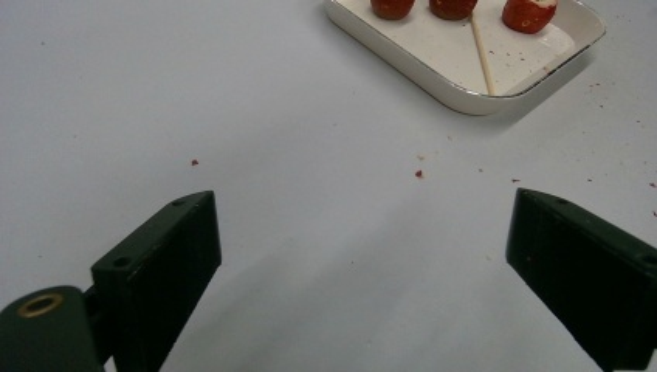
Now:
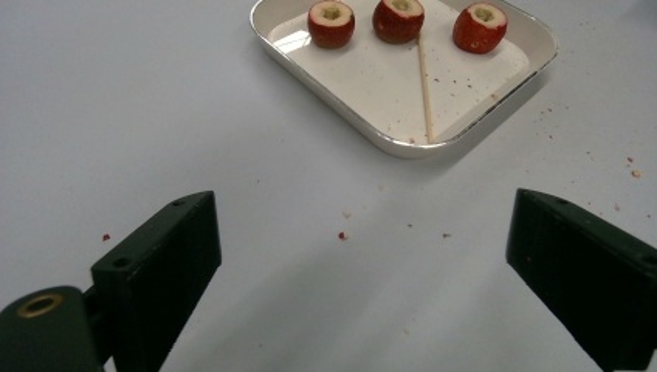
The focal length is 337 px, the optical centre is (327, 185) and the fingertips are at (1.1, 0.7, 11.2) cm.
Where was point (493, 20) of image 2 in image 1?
[544, 1]
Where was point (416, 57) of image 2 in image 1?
[470, 32]
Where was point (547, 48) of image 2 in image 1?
[595, 29]
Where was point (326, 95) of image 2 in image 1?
[394, 50]
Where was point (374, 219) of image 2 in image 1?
[446, 163]
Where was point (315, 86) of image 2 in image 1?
[383, 41]
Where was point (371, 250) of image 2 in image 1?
[446, 188]
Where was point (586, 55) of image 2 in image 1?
[626, 41]
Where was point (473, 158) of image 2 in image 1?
[532, 119]
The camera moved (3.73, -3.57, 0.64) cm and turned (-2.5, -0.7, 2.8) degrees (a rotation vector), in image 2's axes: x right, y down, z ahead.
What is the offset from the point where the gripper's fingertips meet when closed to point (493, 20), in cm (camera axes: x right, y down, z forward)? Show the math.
In image 1: (544, 1)
Lens distortion: small
Without the rotation = (544, 1) rotated by (2.5, 0.7, -2.8) degrees = (546, -31)
Parallax in x = 546 - 493 = 53 px
Pixels from centre = 546 - 327 = 219 px
Depth = (focal length * move right - pixels from centre * move ahead) / parallax = (337 * 3.73 - 219 * 0.64) / 53 = (1257.01 - 140.16) / 53 = 1116.85 / 53 = 21.1 cm
Right of the camera: about 10.6 cm
Down from the camera: about -10.4 cm
Offset = (right, down, depth) - fingertips = (10.6, -10.4, 21.1) - (1.1, 0.7, 11.2) = (9.5, -11.1, 9.9) cm
Between the fingers? no
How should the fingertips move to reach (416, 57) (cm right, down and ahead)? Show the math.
In image 1: (470, 32)
Lens distortion: small
Without the rotation = (470, 32) rotated by (2.5, 0.7, -2.8) degrees = (470, 6)
Parallax in x = 470 - 416 = 54 px
Pixels from centre = 470 - 327 = 143 px
Depth = (focal length * move right - pixels from centre * move ahead) / parallax = (337 * 3.73 - 143 * 0.64) / 54 = (1257.01 - 91.52) / 54 = 1165.49 / 54 = 21.6 cm
Right of the camera = (x - centre x) * depth / focal length = (416 - 327) * 21.6 / 337 = 5.7 cm
Down from the camera = (y - centre y) * depth / focal length = (57 - 185) * 21.6 / 337 = -8.2 cm
Offset = (right, down, depth) - fingertips = (5.7, -8.2, 21.6) - (1.1, 0.7, 11.2) = (4.6, -8.9, 10.4) cm
Between the fingers? no
